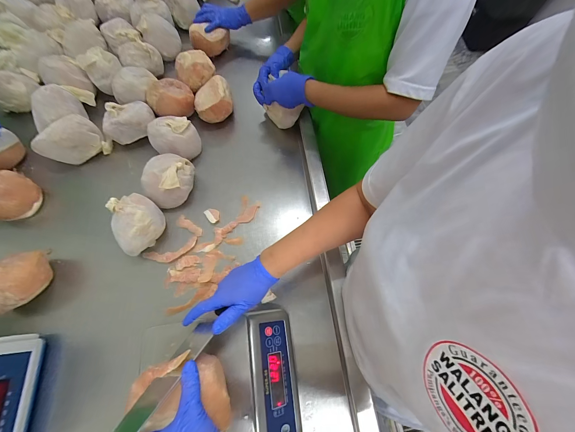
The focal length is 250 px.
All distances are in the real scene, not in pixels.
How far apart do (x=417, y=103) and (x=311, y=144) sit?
0.270 metres

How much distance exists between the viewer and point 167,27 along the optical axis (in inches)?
35.79

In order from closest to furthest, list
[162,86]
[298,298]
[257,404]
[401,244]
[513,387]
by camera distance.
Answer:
[513,387]
[401,244]
[257,404]
[298,298]
[162,86]

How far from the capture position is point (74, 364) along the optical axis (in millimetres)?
566

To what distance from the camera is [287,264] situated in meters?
0.411

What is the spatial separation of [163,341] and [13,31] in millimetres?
1250

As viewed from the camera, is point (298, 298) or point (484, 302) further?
point (298, 298)

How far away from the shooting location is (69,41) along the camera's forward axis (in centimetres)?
84.2

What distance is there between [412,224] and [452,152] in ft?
0.269

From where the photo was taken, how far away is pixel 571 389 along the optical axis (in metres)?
0.145

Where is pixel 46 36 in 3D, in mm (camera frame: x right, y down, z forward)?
(-803, -596, 817)

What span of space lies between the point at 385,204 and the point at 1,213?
2.912 ft

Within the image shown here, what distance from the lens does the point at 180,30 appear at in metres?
0.999

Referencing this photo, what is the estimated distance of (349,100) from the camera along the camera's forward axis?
511 mm

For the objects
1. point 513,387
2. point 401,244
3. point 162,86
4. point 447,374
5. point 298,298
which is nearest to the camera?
point 513,387

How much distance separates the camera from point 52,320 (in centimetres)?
58.8

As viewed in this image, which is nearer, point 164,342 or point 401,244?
point 401,244

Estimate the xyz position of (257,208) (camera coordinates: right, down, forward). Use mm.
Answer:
(-78, -21, 643)

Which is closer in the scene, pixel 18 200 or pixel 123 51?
pixel 18 200

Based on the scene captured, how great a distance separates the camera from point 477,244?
19.7cm

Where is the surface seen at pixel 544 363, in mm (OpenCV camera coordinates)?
(163, 94, 156)

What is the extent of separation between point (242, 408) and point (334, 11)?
0.738 meters

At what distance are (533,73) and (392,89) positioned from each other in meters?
0.326
